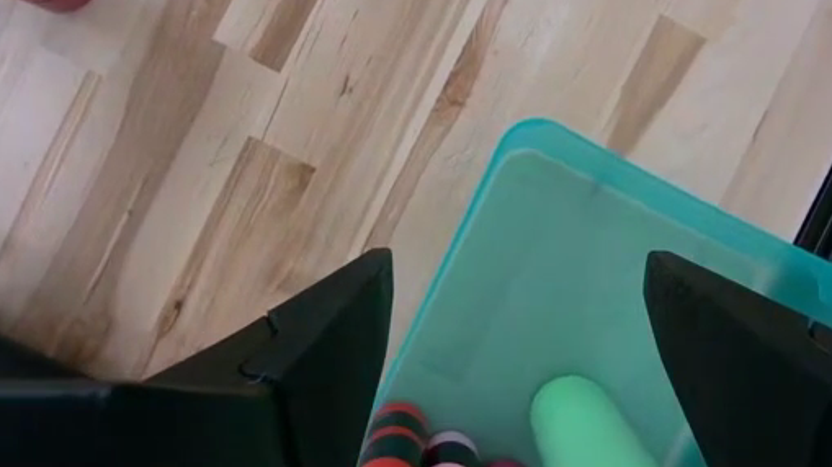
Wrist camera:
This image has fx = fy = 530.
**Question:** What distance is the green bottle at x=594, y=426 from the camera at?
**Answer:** Depth: 25.1 centimetres.

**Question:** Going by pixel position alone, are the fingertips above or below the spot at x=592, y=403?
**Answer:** In the photo, the fingertips are above the spot at x=592, y=403.

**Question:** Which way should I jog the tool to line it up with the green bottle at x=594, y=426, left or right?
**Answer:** Right, that's it.

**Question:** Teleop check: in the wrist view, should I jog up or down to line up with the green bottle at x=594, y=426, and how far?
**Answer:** It's 13.8 centimetres down.

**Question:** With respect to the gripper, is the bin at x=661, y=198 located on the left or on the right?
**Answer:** Right, I think.

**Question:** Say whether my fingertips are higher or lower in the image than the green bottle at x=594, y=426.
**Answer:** In the image, the fingertips appear higher than the green bottle at x=594, y=426.

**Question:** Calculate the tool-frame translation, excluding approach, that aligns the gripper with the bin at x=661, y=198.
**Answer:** The gripper should go 10.3 centimetres right and 5.8 centimetres down.

